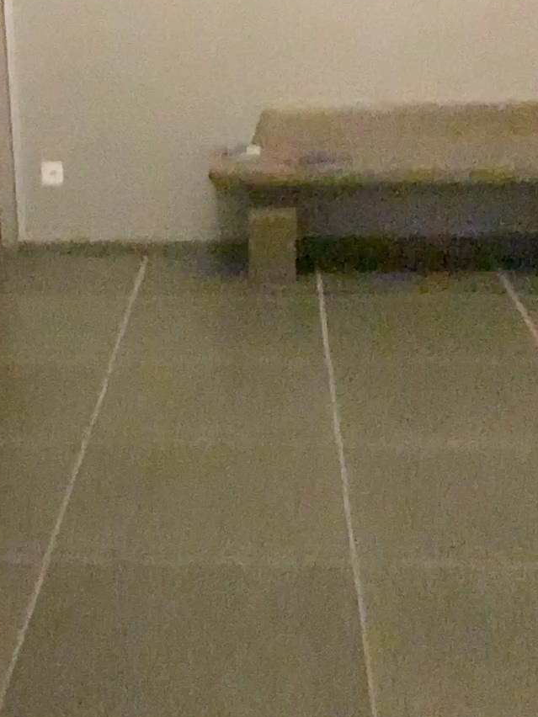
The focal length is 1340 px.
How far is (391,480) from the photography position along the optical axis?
132 inches

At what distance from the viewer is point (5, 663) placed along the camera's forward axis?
2554 millimetres

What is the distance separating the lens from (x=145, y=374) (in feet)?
13.2

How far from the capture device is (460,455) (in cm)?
349

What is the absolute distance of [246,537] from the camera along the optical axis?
3066 millimetres

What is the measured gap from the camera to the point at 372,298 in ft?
15.5

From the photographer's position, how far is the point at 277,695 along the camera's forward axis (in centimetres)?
247

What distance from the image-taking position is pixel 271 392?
12.8ft

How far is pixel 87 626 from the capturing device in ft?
8.84
